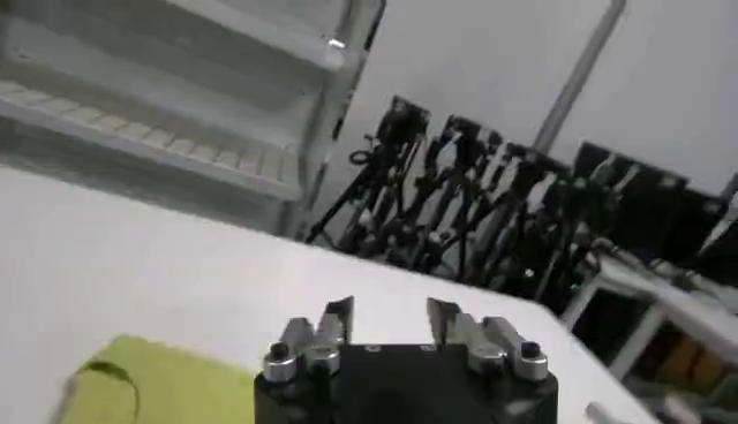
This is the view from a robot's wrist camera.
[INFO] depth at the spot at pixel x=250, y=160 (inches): 44.9
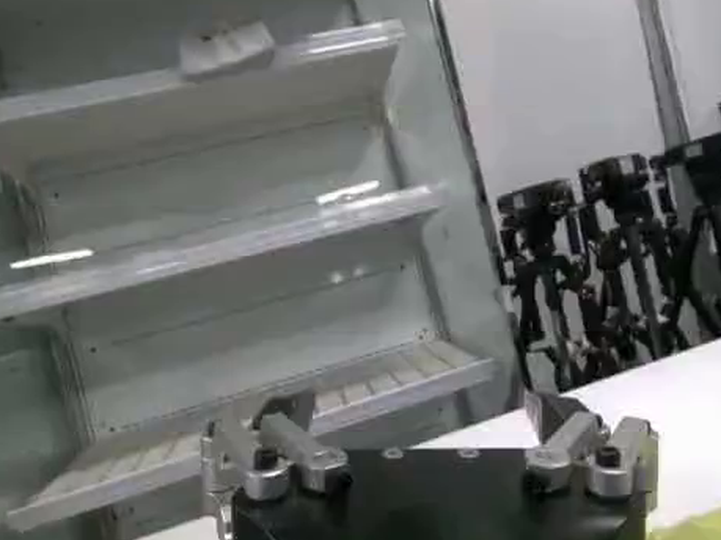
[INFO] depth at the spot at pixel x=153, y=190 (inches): 51.8
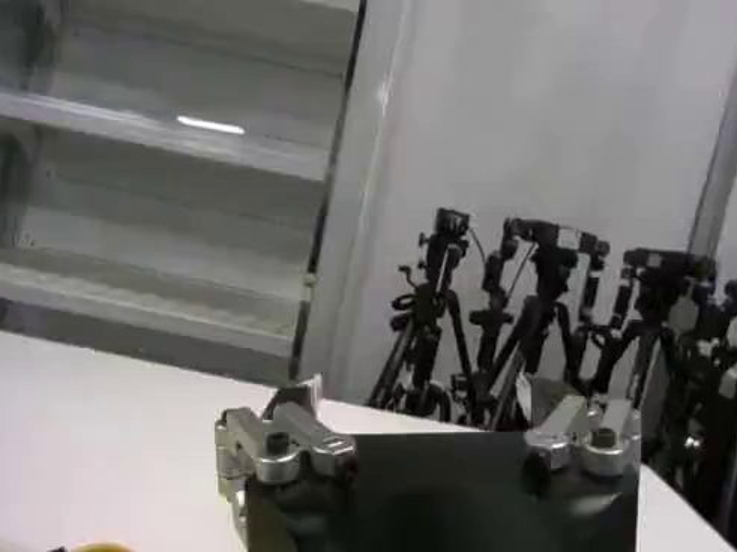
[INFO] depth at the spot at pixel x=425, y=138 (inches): 59.9
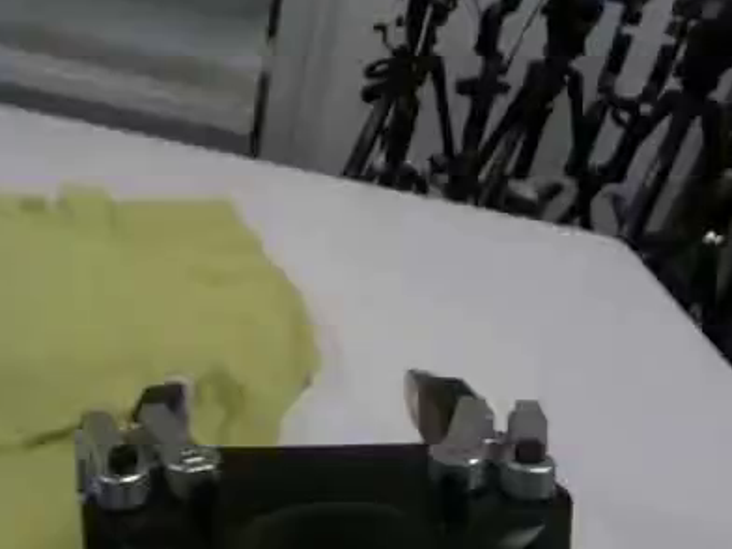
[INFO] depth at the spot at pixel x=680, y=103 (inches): 49.0
